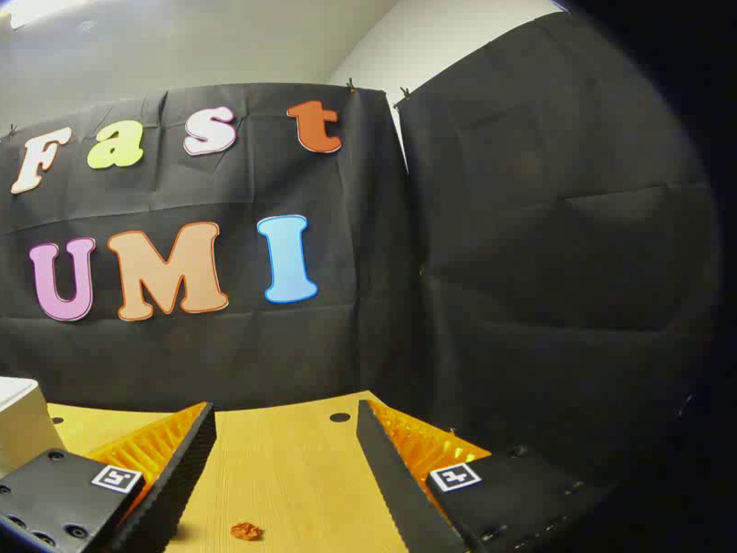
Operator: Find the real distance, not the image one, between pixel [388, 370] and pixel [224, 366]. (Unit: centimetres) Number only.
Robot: 51.5
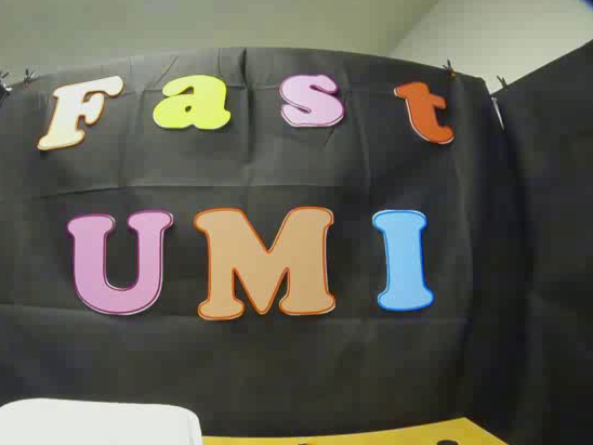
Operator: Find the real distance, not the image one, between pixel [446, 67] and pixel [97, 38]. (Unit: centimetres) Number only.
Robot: 205.0
